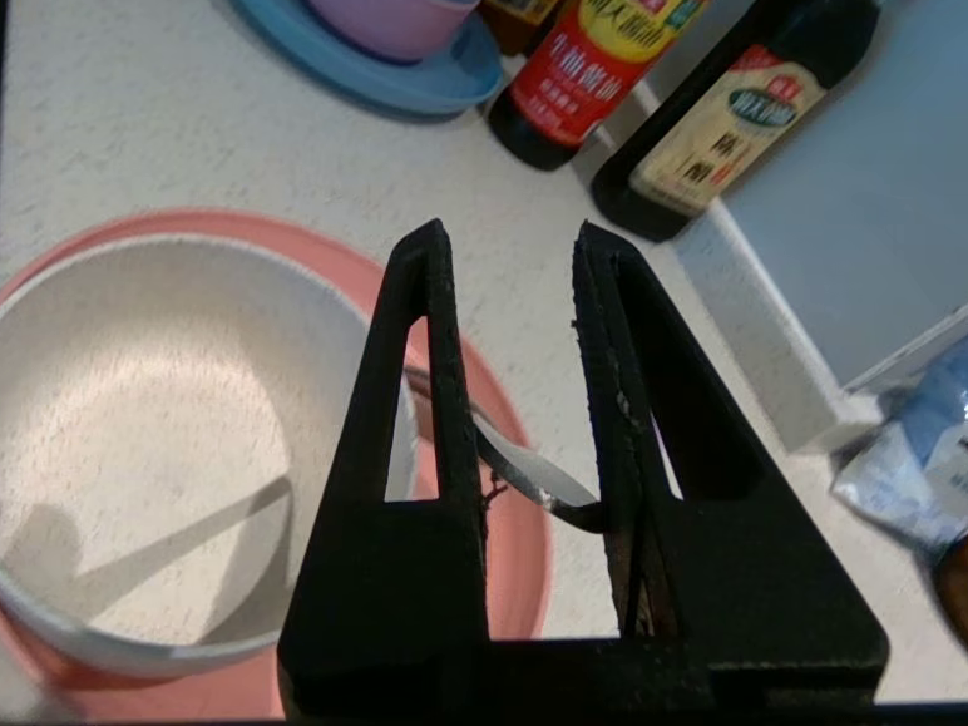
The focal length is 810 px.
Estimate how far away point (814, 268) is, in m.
0.511
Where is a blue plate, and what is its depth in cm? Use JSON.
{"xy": [443, 84], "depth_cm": 50.7}
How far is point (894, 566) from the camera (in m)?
0.462
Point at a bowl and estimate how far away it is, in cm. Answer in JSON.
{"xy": [147, 395], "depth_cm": 26.8}
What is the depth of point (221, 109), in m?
0.392
